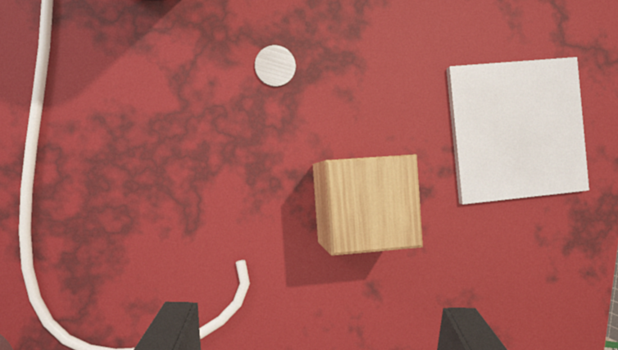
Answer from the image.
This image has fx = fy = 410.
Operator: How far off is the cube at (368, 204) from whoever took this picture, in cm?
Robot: Looks like 19.9 cm.
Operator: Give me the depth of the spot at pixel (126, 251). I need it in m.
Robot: 0.228 m from the camera.
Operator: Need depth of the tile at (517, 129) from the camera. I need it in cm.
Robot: The depth is 25.4 cm.
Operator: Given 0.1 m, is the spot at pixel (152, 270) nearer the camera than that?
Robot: no
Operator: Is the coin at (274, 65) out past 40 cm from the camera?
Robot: no
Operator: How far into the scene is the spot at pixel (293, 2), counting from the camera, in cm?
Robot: Estimated at 24.2 cm.
